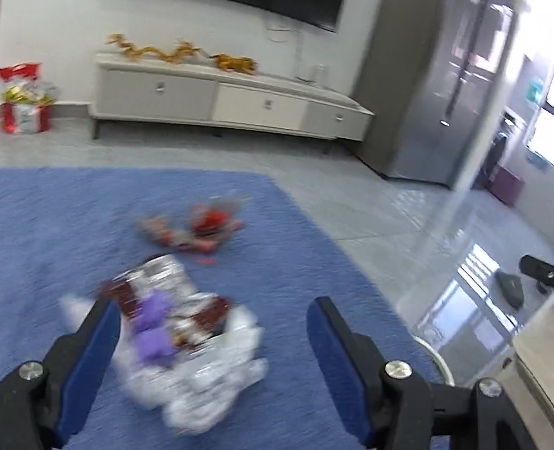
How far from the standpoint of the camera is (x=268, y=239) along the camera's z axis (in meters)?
0.466

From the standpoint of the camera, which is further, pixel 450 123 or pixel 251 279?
pixel 450 123

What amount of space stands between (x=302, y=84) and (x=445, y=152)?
1290 mm

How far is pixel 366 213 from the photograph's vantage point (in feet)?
5.900

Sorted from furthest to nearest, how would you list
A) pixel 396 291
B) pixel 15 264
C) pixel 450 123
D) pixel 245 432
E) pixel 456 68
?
pixel 450 123
pixel 456 68
pixel 396 291
pixel 15 264
pixel 245 432

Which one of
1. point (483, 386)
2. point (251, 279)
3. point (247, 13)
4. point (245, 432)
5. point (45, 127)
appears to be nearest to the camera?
point (483, 386)

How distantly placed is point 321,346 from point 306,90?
2112mm

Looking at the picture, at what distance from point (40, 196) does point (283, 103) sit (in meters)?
1.759

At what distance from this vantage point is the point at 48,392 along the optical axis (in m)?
0.063

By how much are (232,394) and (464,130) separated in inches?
114.65

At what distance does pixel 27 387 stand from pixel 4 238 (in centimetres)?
34.1

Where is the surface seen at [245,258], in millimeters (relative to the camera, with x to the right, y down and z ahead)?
(-39, 41, 419)

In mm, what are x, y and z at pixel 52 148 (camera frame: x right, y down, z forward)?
(-1050, -366, 1348)

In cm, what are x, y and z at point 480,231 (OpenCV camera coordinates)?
(155.8, 6.6, 228.6)

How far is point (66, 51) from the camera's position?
139.4cm

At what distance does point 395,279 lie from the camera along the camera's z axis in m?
1.375

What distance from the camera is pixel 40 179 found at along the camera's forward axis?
397 millimetres

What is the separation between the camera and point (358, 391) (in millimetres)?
79

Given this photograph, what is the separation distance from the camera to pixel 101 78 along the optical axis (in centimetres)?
135.9

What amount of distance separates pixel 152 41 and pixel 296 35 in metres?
0.938

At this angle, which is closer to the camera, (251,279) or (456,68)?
(251,279)

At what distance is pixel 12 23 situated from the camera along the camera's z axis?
1147 millimetres

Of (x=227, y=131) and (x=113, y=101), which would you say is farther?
(x=227, y=131)
